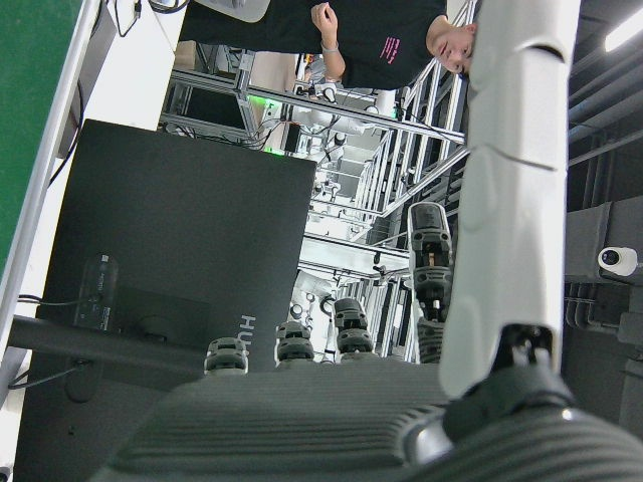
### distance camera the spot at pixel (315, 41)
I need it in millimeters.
1787 millimeters

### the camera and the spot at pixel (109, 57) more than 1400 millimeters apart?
no

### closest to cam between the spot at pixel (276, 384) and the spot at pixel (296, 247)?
the spot at pixel (276, 384)

